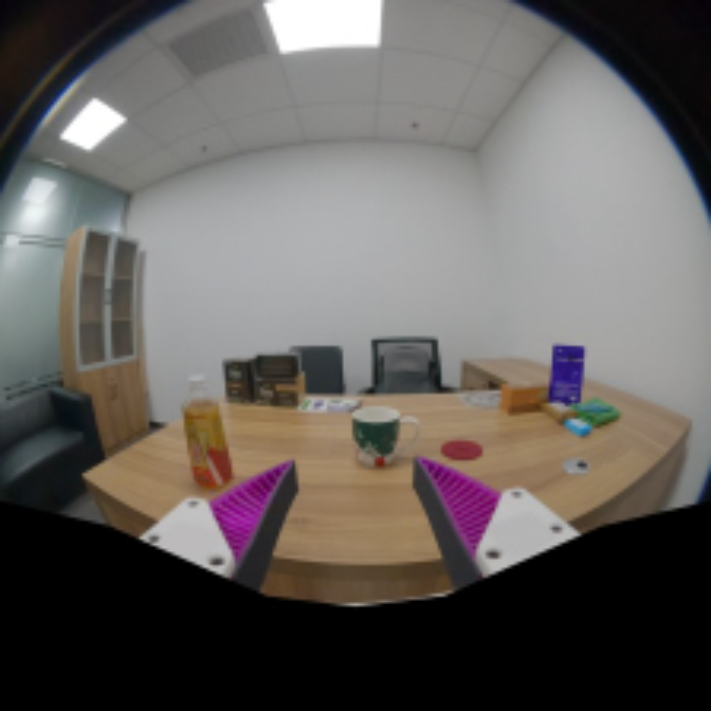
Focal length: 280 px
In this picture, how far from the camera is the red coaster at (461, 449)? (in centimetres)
About 51.8 centimetres.
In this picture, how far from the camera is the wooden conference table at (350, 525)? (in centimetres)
About 31.3 centimetres.
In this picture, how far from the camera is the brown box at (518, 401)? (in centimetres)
About 68.8 centimetres.
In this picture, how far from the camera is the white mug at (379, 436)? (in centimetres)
About 46.3 centimetres.
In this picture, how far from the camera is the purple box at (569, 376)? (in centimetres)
About 66.6 centimetres.
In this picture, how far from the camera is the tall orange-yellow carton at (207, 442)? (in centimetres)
About 37.0 centimetres.
